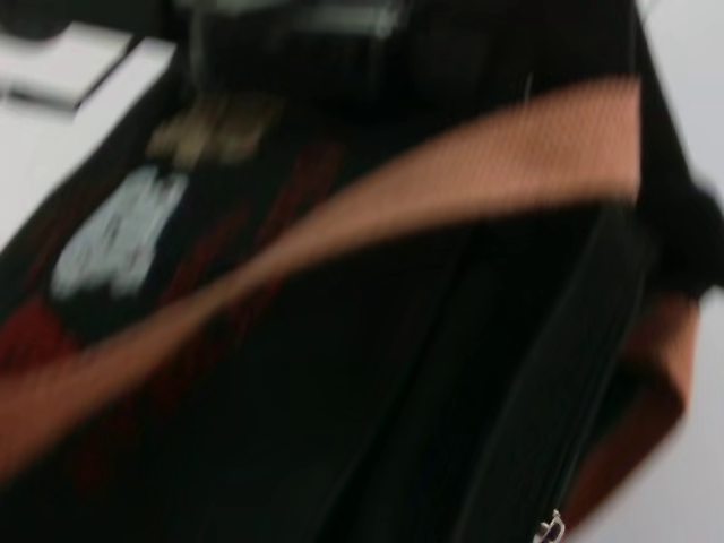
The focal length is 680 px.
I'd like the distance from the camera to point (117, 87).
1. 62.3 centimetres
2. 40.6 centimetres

1.

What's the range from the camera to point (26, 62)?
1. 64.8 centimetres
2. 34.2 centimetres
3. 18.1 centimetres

1.

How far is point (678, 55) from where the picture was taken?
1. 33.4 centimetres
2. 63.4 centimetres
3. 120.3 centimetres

2.

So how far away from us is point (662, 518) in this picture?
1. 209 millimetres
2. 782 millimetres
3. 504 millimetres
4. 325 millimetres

3.

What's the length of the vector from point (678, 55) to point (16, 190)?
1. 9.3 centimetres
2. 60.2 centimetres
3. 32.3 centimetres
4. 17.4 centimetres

2.

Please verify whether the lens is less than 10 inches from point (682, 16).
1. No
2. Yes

1.

